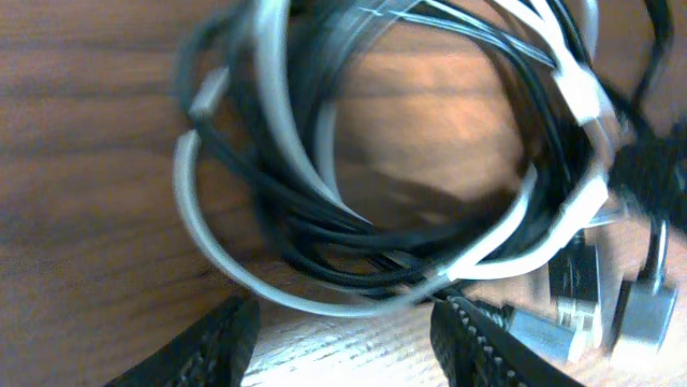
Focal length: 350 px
Say how far the tool tip is from the small plug located at (647,305).
The small plug located at (647,305) is 10.9 cm away.

